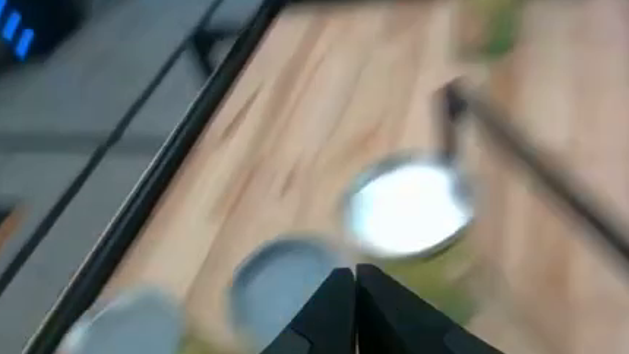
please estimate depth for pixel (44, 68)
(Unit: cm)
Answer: About 312.5 centimetres
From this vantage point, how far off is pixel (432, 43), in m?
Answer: About 0.596 metres
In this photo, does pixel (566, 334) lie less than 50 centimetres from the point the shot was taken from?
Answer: Yes
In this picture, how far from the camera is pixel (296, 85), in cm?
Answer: About 61.0 centimetres
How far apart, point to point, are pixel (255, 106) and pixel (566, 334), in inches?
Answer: About 16.7 inches
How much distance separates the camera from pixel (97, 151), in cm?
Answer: About 224.7 centimetres
